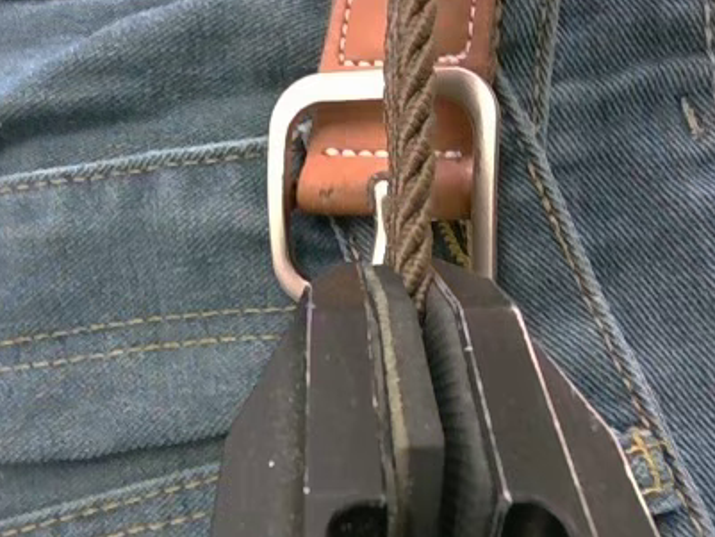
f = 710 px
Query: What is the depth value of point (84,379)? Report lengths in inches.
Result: 5.4in
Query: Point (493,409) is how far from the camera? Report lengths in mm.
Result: 63mm
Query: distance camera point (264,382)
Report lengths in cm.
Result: 6.9cm
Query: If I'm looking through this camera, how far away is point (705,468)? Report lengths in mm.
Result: 109mm
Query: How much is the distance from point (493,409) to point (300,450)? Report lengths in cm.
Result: 1.8cm
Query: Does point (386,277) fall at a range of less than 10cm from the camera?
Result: Yep
